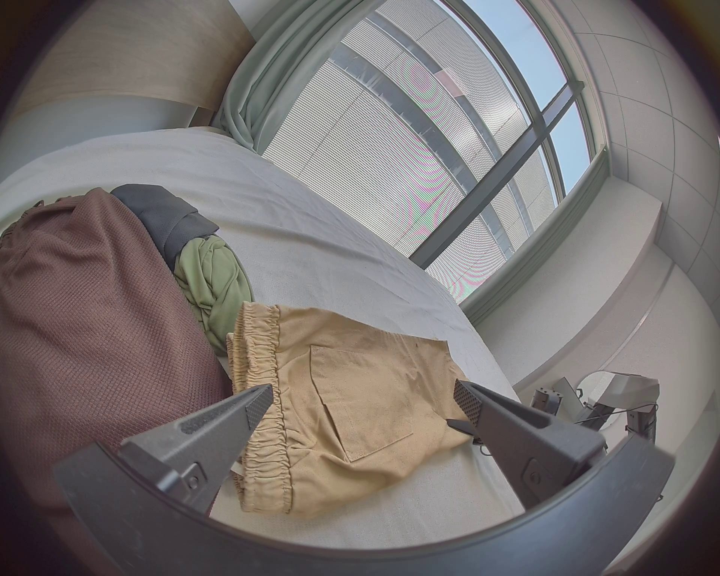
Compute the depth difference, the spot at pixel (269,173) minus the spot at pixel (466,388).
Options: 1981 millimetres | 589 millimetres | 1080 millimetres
589 millimetres

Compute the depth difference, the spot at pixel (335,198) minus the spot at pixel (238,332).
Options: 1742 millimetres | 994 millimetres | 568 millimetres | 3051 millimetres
994 millimetres

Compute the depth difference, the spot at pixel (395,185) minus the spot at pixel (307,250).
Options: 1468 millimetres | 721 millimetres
721 millimetres

